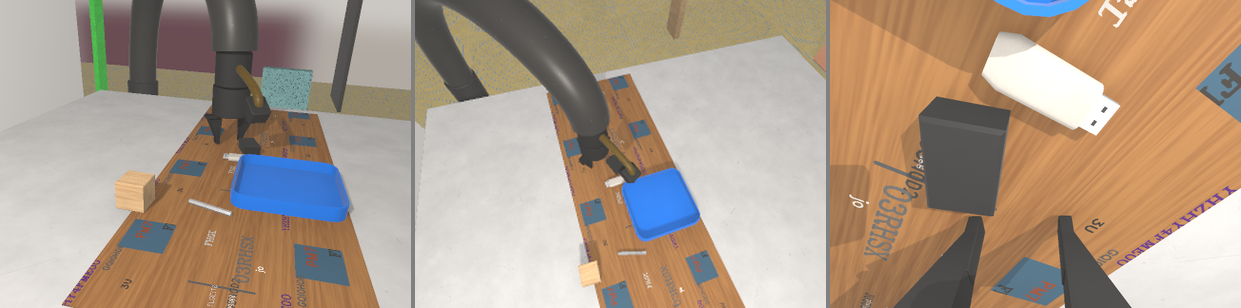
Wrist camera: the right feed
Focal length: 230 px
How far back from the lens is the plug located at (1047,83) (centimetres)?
7.7 centimetres
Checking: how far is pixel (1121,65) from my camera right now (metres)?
0.081 metres
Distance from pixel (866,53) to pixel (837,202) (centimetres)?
8.6 centimetres
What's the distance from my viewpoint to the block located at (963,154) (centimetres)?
8.0 centimetres
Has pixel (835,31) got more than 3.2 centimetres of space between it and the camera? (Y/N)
Y
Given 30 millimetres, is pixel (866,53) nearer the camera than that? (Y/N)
N
